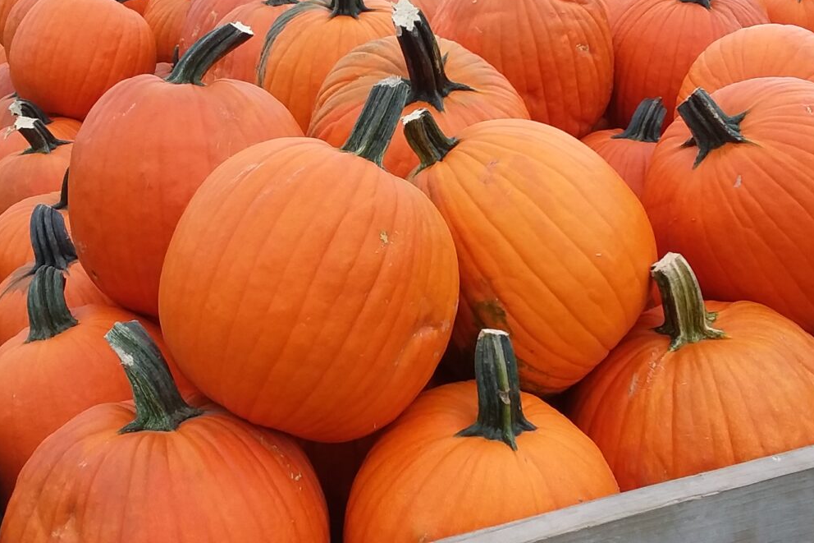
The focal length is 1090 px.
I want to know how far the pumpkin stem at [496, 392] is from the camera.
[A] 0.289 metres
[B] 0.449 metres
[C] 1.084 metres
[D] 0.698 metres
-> [C] 1.084 metres
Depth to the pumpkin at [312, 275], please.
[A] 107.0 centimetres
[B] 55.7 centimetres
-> [A] 107.0 centimetres
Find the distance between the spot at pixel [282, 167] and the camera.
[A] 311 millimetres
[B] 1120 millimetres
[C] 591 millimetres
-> [B] 1120 millimetres
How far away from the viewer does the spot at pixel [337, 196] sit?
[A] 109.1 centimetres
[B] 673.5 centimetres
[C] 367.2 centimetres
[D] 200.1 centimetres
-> [A] 109.1 centimetres
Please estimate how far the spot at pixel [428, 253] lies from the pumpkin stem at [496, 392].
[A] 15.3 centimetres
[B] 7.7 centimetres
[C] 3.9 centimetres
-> [A] 15.3 centimetres
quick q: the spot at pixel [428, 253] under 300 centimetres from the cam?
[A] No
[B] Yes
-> [B] Yes
